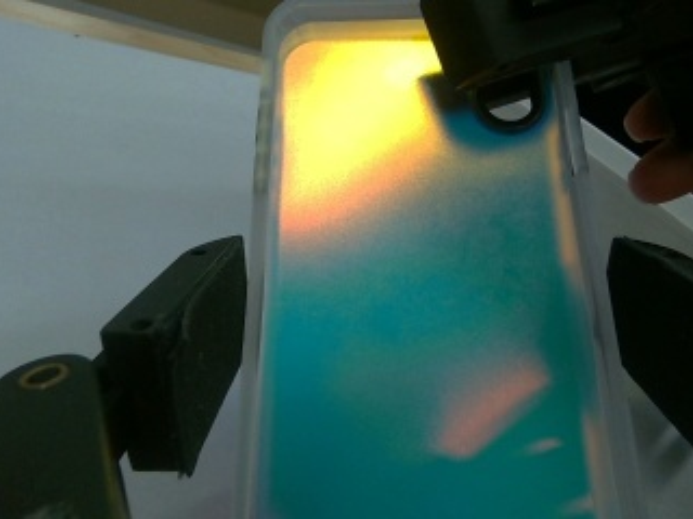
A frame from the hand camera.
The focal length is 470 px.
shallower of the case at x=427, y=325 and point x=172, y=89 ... case at x=427, y=325
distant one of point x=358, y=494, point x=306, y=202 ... point x=306, y=202
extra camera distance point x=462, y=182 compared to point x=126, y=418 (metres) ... 0.024
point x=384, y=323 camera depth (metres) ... 0.084
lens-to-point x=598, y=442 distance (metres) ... 0.073
